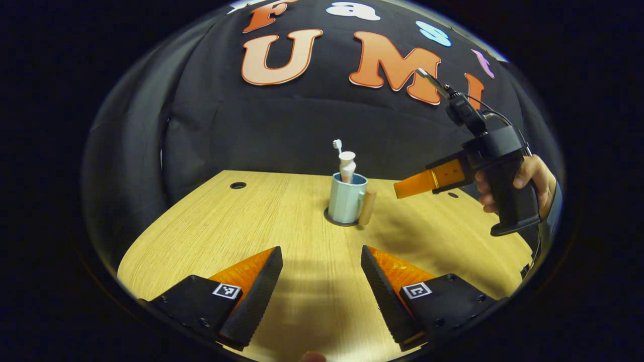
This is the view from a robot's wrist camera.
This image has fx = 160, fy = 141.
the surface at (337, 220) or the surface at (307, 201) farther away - The surface at (307, 201)
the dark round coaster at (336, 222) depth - 15.0 inches
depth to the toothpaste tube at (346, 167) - 12.7 inches
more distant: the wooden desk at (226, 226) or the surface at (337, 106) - The surface at (337, 106)
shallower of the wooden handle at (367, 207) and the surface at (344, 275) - The surface at (344, 275)
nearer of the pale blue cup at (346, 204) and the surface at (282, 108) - The pale blue cup at (346, 204)
